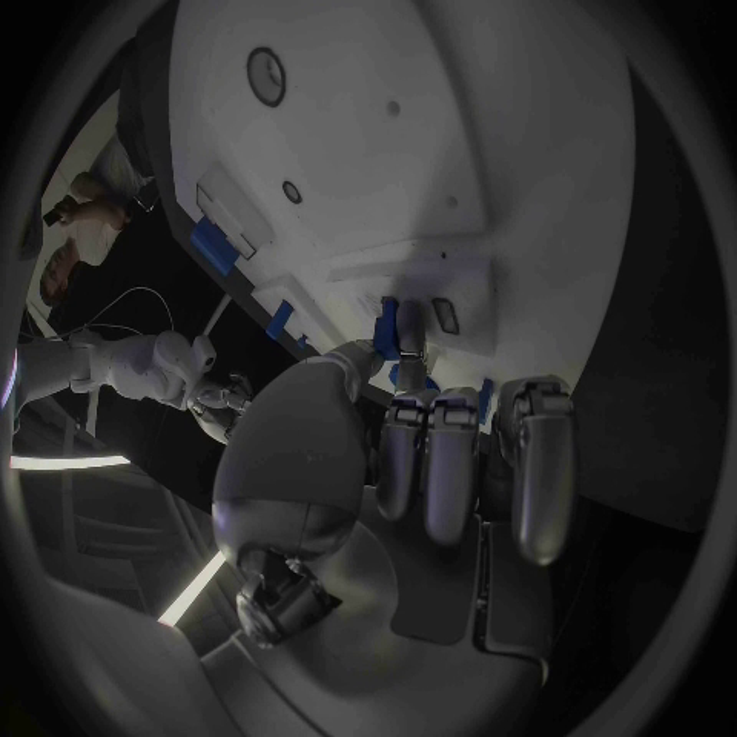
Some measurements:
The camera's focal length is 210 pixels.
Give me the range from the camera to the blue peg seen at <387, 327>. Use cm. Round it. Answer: approx. 12 centimetres
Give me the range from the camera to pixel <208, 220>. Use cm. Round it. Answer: approx. 17 centimetres
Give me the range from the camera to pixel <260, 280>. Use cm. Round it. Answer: approx. 26 centimetres
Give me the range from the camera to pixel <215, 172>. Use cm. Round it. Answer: approx. 10 centimetres
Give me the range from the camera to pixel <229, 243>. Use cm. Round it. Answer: approx. 19 centimetres
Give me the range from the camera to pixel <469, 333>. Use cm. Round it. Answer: approx. 11 centimetres
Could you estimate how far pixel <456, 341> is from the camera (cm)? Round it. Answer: approx. 12 centimetres
